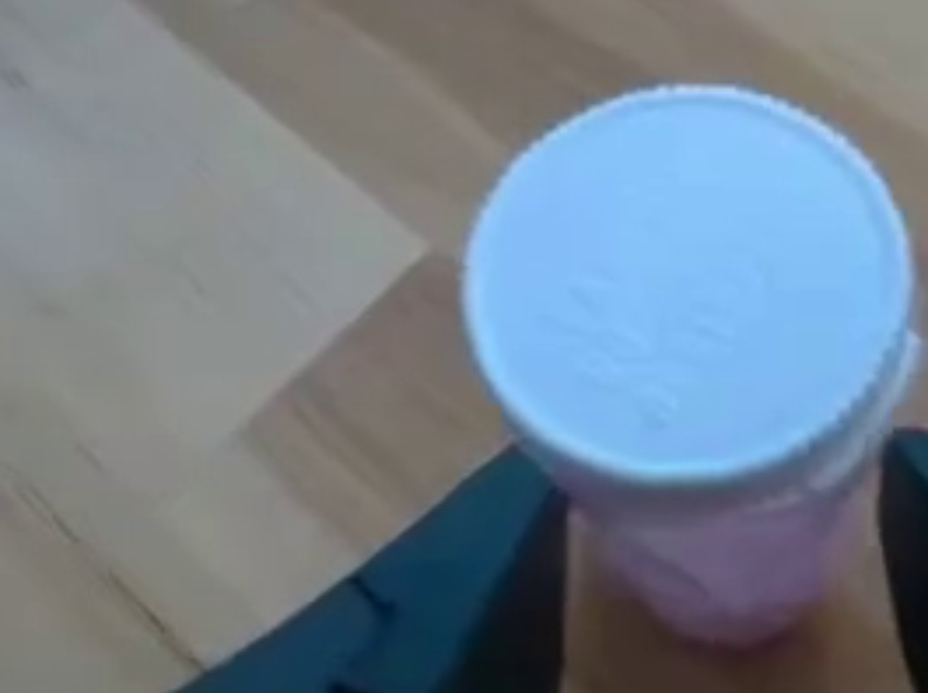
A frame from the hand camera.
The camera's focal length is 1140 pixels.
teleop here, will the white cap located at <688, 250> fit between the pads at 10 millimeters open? no
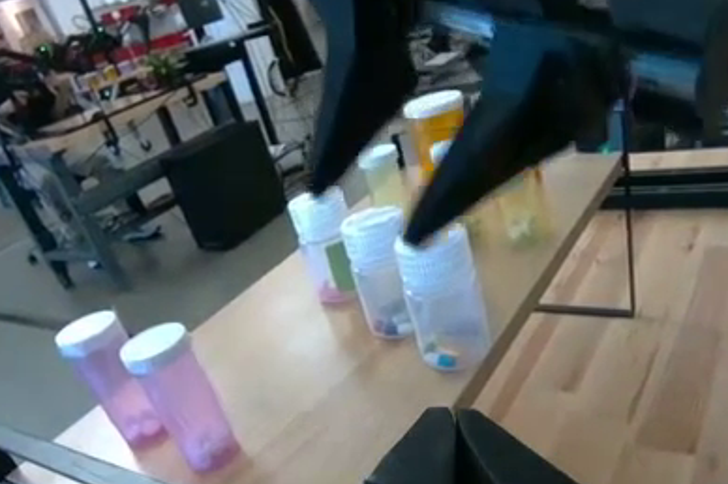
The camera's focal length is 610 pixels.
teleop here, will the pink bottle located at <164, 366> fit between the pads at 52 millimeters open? yes
